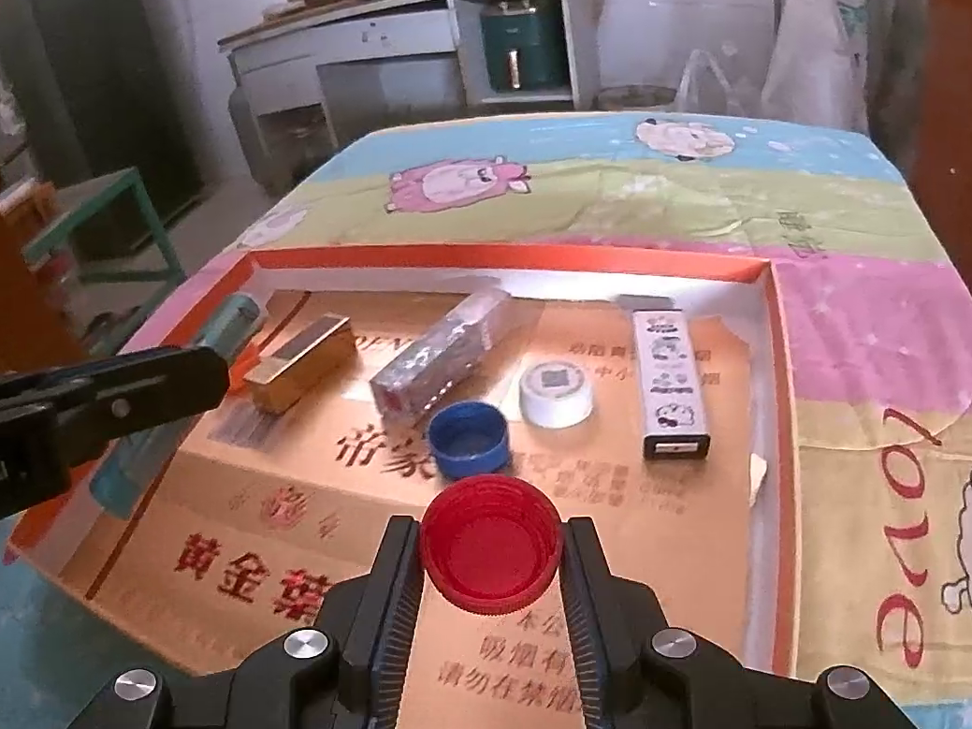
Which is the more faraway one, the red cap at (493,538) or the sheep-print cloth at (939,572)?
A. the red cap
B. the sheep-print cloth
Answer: B.
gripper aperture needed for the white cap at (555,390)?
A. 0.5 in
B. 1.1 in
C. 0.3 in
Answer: B.
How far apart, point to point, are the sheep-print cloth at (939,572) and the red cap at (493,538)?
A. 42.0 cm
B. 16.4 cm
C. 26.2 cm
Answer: B.
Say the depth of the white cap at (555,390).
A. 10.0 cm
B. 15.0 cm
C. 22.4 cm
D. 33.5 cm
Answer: C.
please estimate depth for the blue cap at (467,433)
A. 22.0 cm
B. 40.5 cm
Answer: A.
